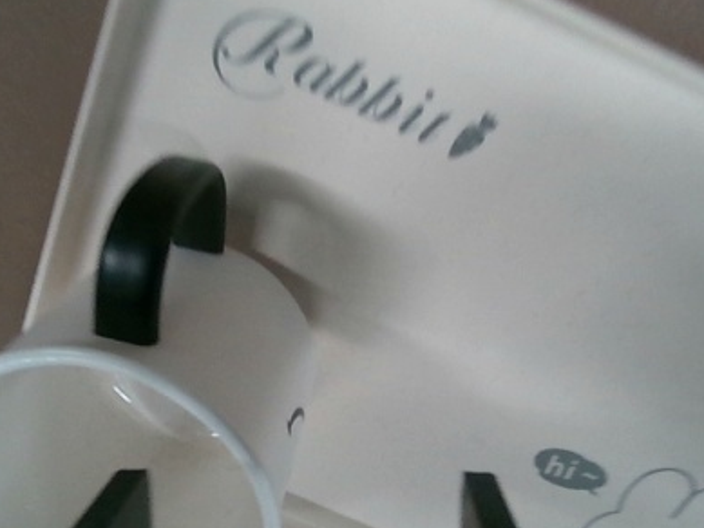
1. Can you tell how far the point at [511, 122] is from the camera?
210 millimetres
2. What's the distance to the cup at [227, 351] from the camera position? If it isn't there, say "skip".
183 millimetres
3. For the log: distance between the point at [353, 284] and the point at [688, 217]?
108 millimetres
